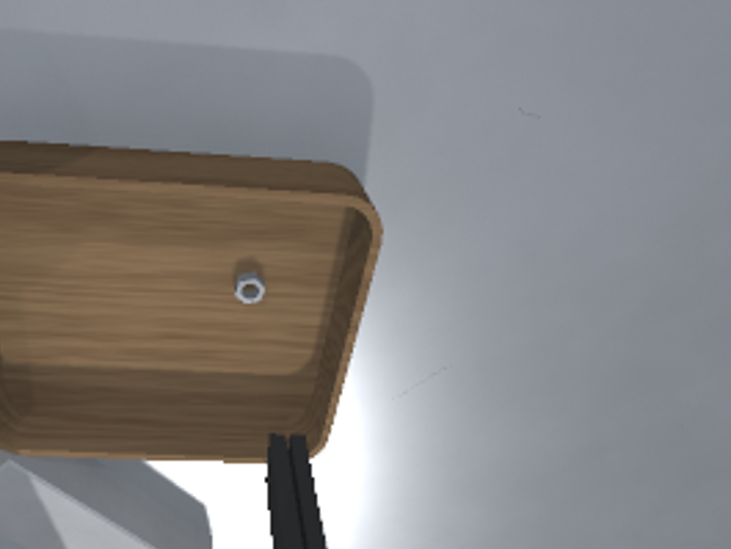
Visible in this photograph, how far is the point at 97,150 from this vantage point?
17.5 cm

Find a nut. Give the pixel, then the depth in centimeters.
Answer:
(249, 280), 20.8 centimeters

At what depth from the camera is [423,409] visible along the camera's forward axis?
0.27 metres

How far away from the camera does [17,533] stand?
0.729ft

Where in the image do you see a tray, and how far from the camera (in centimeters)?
(155, 299), 20.8 centimeters

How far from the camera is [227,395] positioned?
240mm

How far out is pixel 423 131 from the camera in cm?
20.5

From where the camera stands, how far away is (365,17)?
18.1 cm

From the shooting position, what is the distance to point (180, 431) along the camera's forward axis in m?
0.23
